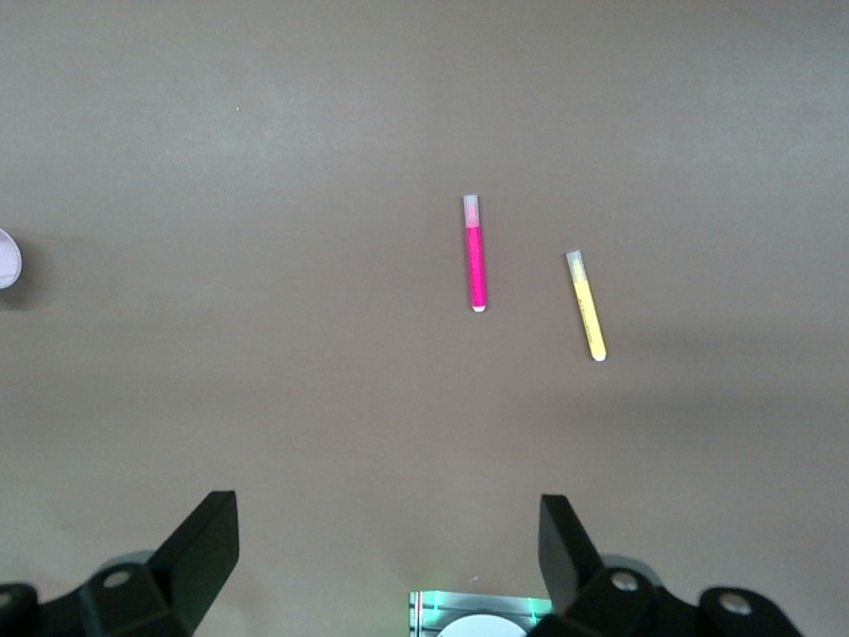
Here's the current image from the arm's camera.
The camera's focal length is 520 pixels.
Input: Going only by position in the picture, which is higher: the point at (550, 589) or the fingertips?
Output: the fingertips
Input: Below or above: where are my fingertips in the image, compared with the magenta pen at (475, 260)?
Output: below
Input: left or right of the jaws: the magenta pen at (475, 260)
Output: right
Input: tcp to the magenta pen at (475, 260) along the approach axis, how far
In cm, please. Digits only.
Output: 43.4
